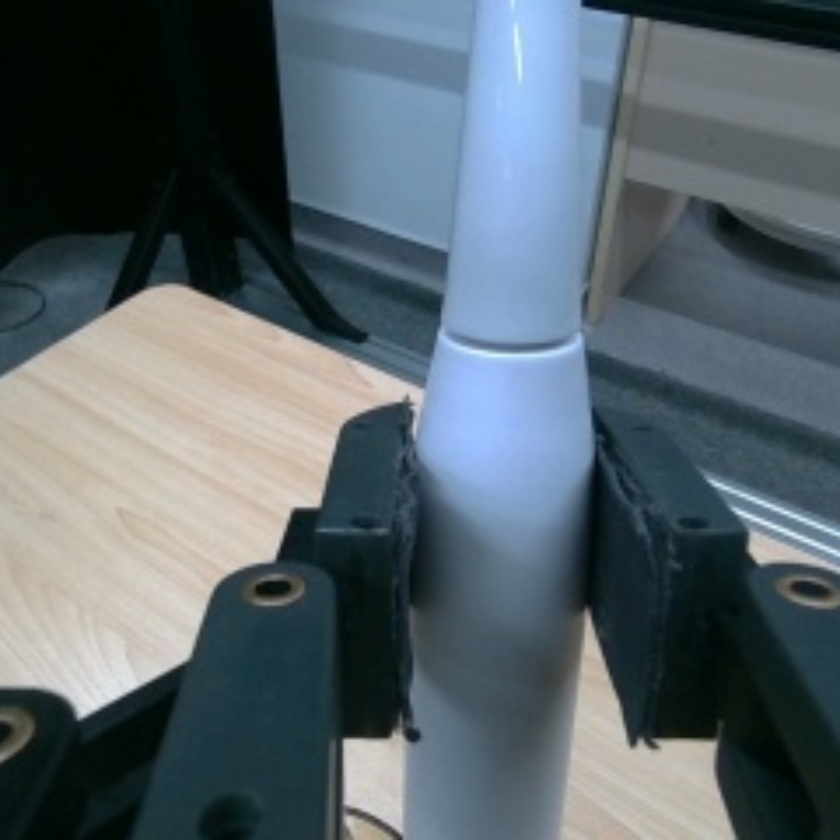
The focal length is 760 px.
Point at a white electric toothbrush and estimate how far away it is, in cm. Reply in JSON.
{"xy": [509, 421], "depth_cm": 8.6}
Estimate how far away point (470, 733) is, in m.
0.101
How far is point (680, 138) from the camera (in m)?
1.243
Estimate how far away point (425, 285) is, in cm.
167.1
